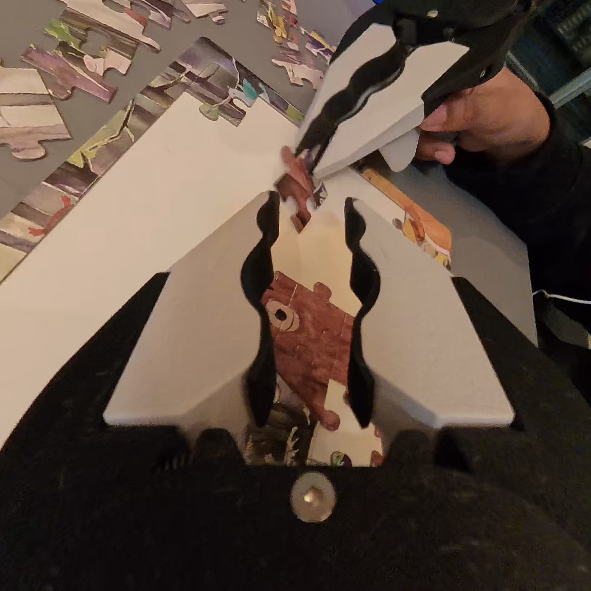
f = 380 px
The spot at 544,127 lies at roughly 26.7 centimeters from the camera.
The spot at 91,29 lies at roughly 16.9 centimeters from the camera.
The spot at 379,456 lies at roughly 18.2 centimeters from the camera.
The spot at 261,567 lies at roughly 5.0 centimeters from the camera.
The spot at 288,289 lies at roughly 18.3 centimeters from the camera.
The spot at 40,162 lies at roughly 14.2 centimeters from the camera.
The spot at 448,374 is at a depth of 7.2 centimeters.
